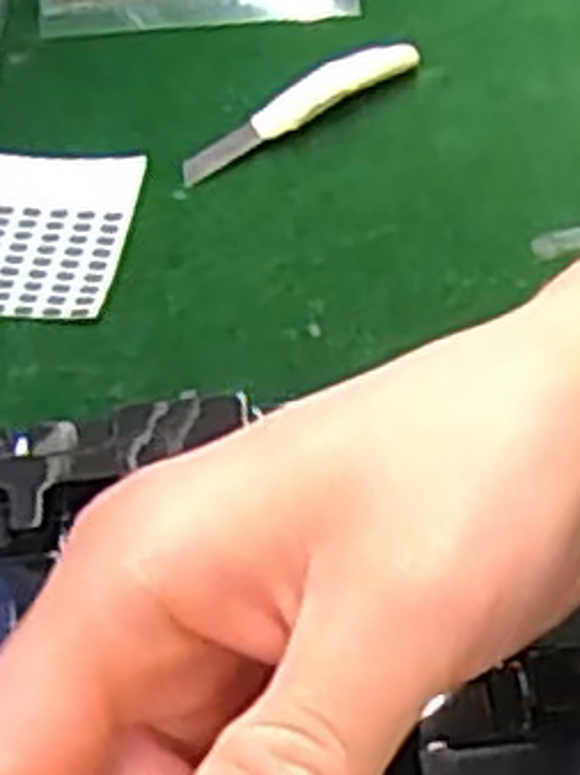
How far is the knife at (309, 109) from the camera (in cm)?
43.9
